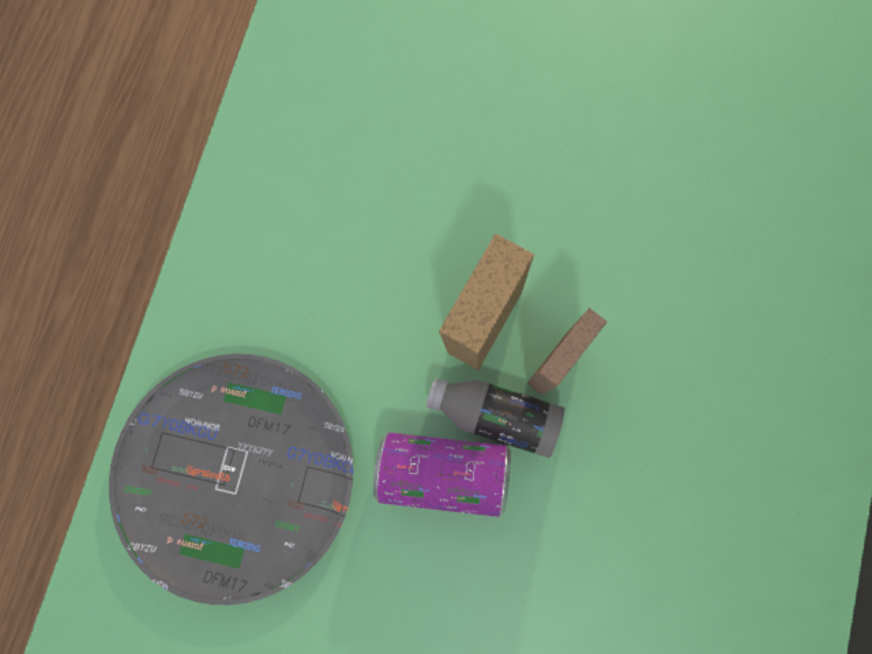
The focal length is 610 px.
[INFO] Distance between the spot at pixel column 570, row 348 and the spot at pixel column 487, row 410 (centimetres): 11.3
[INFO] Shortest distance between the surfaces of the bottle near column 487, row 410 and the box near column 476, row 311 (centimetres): 1.1
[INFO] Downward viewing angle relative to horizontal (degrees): 80
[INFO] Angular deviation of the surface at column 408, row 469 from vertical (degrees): 85
